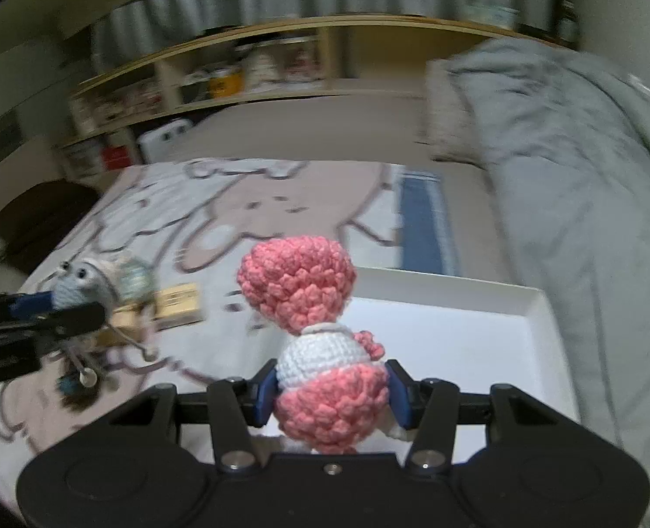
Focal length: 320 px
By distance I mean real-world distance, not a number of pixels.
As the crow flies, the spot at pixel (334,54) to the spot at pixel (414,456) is 1309 millimetres.
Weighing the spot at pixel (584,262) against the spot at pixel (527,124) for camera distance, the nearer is the spot at pixel (584,262).
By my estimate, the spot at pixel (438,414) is 71 millimetres from the camera.
